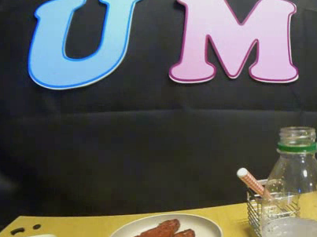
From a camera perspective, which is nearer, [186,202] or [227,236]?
[227,236]

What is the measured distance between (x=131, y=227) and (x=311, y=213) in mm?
372

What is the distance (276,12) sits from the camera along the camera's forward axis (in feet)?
2.137

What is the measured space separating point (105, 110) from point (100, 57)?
0.146 m

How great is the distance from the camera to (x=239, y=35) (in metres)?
0.637

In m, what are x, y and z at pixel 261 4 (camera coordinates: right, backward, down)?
(0.249, -0.649, -0.391)

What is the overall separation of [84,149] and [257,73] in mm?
487

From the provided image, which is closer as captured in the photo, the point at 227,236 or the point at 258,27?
the point at 227,236

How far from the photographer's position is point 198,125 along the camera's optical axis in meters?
0.616

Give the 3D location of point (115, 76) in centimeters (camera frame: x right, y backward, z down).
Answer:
(-11.1, -61.8, -11.3)

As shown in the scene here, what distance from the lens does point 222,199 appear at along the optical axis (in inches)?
24.00

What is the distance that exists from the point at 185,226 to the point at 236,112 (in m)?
0.339

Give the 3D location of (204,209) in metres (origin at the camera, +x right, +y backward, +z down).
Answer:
(0.096, -0.563, 0.239)

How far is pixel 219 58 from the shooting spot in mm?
630

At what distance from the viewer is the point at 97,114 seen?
0.614m

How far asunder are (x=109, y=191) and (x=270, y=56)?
0.576 m

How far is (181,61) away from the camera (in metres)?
0.623

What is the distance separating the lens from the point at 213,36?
2.076 feet

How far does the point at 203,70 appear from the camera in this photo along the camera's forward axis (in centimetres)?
62.5

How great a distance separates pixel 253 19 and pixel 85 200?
0.691 m

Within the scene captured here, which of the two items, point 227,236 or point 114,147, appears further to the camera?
point 114,147
